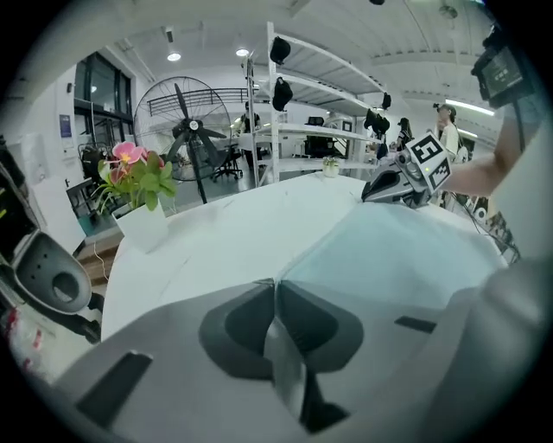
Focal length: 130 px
distance camera to the spot at column 291, row 191: 13.3 in
far object the spot at column 346, row 105 vs the spot at column 384, row 158: The spot at column 384, row 158
the spot at column 316, row 248 observed depth: 6.1 in
greater camera distance (the spot at column 225, row 201, the spot at column 298, row 229): The spot at column 225, row 201
depth of the spot at column 214, row 267: 5.4 in
the spot at column 298, row 229 to the spot at column 291, row 191 straight line: 6.6 in
